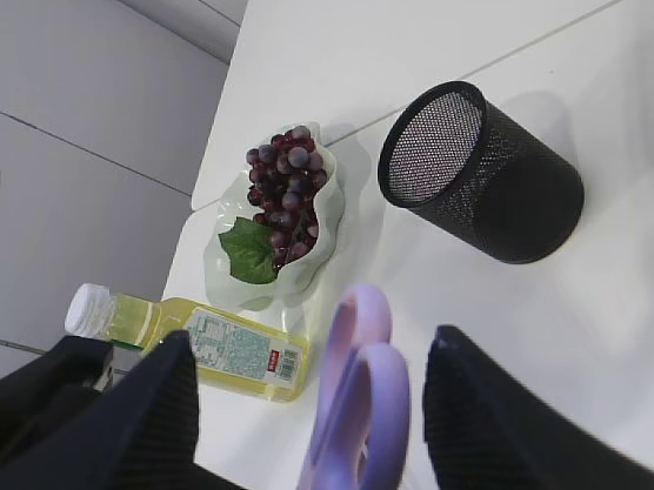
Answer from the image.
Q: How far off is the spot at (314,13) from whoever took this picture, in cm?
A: 81.1 cm
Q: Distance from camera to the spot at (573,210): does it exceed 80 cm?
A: no
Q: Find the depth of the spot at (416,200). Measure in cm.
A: 37.7 cm
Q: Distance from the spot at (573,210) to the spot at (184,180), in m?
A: 1.080 m
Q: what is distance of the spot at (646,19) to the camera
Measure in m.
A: 0.378 m
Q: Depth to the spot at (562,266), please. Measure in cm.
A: 36.4 cm
